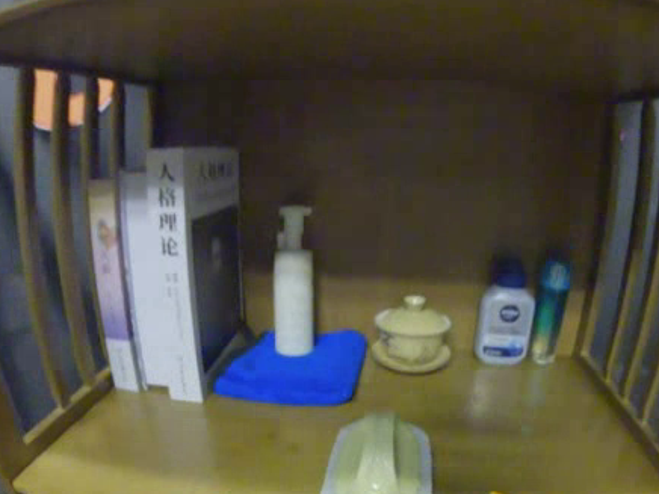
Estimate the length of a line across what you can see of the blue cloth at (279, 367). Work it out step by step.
Physical span: about 14.3 cm
Edges: (227, 367), (361, 367)
Apparent span = 361 - 227 = 134 px
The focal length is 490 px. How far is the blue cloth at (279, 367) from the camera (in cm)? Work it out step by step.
Distance = focal length * physical span / apparent span = 490 * 14.3 / 134 = 52.3 cm
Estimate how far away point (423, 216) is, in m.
0.54
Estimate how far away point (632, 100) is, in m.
0.40
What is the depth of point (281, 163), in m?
0.53
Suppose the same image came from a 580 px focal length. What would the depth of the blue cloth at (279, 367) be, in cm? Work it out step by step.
Distance = focal length * physical span / apparent span = 580 * 14.3 / 134 = 61.9 cm
